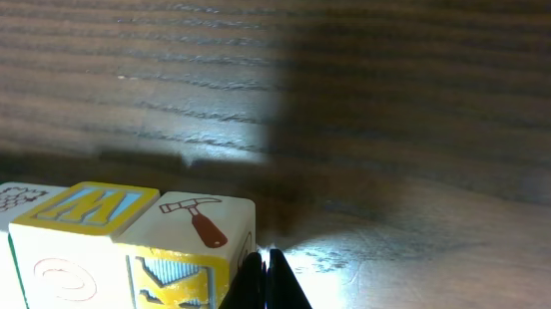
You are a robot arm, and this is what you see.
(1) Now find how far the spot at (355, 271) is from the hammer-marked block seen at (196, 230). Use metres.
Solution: 0.052 m
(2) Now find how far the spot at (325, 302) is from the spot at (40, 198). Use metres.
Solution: 0.098 m
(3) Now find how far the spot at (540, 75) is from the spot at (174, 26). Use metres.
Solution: 0.091 m
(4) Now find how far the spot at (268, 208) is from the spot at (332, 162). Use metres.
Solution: 0.025 m
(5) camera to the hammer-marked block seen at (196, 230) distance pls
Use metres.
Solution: 0.084 m
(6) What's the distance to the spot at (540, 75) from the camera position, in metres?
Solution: 0.079 m
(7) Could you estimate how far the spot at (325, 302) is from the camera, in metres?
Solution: 0.107 m
